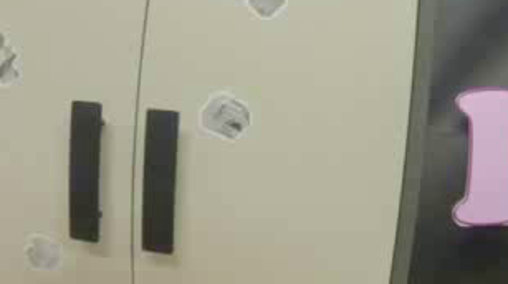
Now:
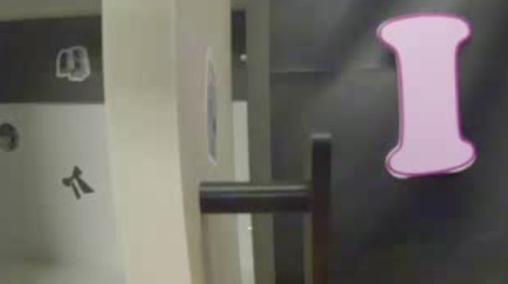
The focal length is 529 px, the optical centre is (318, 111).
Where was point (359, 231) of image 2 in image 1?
[427, 270]
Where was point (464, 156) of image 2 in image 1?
out of view
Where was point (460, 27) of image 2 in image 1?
out of view
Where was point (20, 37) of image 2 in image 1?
hidden
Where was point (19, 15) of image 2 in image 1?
hidden
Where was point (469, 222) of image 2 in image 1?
out of view
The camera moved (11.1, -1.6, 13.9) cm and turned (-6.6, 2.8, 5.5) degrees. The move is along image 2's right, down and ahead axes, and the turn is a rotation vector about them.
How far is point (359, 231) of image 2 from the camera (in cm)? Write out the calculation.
Match in image 1: (427, 270)
Lens distortion: too large to triangulate
Depth by eye ≈ 93.9 cm
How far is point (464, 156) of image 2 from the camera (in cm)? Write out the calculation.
Match in image 1: out of view, so can't triangulate
Depth by eye ≈ 93.0 cm
